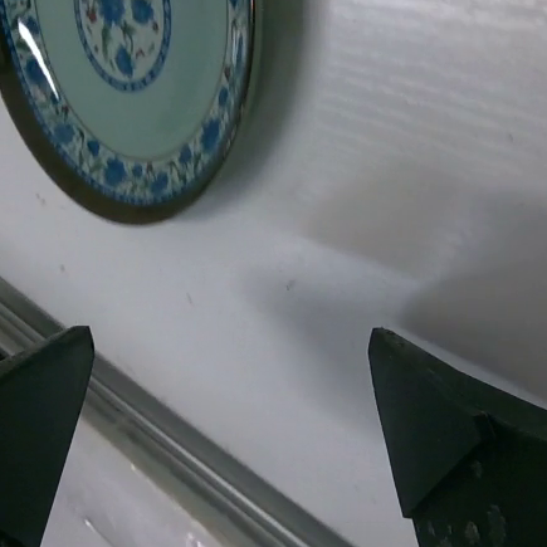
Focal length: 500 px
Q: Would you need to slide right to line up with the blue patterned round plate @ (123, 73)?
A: No
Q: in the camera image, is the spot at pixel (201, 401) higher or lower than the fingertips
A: Lower
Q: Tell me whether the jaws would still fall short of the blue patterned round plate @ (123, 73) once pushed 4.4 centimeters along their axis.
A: Yes
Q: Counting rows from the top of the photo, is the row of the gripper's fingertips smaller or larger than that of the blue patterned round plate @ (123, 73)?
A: Larger
